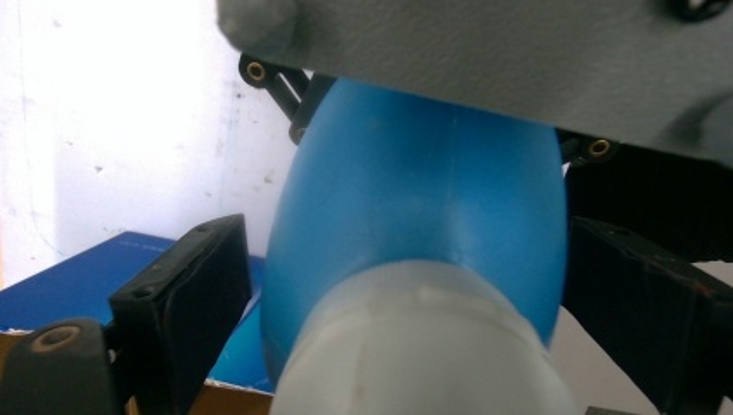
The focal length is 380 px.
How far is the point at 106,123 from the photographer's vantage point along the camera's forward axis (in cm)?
33.0

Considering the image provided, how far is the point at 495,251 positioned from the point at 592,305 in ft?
0.13

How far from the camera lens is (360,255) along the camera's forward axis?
0.07 metres

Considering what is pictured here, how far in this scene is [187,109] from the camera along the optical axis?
0.33 m

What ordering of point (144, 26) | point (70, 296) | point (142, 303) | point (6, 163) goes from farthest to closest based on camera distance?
point (6, 163), point (144, 26), point (70, 296), point (142, 303)

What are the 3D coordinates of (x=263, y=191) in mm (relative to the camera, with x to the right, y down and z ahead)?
(-95, -16, 345)

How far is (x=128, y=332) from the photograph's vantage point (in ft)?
0.21

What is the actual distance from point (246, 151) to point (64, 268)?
0.16 meters

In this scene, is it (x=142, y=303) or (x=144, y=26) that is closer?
(x=142, y=303)

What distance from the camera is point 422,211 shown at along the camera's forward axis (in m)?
0.07

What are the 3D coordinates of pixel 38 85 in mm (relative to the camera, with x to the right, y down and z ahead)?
(-283, -106, 322)

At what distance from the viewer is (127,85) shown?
0.32m

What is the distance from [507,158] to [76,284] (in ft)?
0.99

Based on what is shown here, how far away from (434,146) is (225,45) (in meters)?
0.30

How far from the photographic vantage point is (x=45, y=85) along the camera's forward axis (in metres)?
0.32

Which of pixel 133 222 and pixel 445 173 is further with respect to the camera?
pixel 133 222

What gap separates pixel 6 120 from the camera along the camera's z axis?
33.0cm
